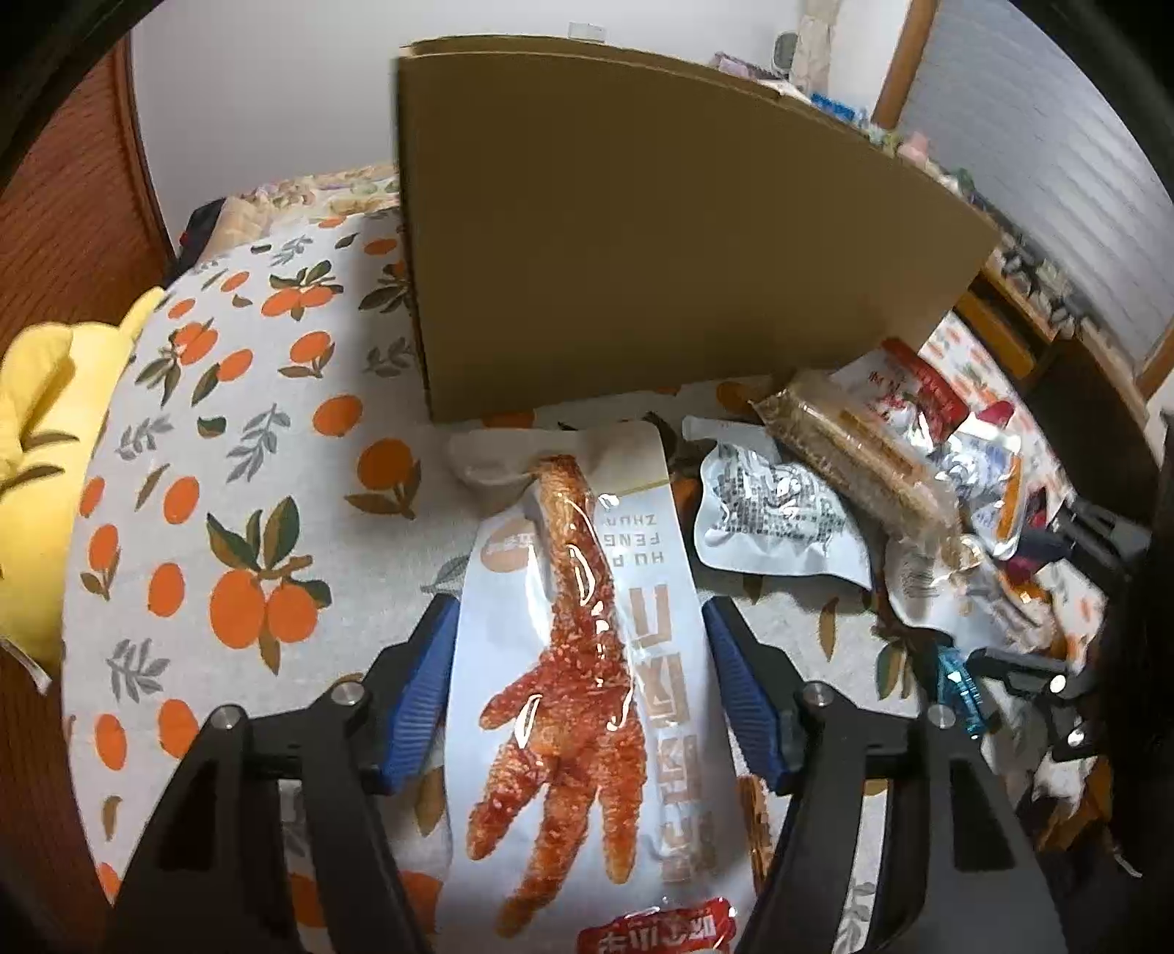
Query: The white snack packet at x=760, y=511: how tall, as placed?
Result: It stands 19 millimetres high.
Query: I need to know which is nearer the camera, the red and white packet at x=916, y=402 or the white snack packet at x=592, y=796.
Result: The white snack packet is nearer the lens.
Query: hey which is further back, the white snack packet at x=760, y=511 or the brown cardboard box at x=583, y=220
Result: That would be the white snack packet.
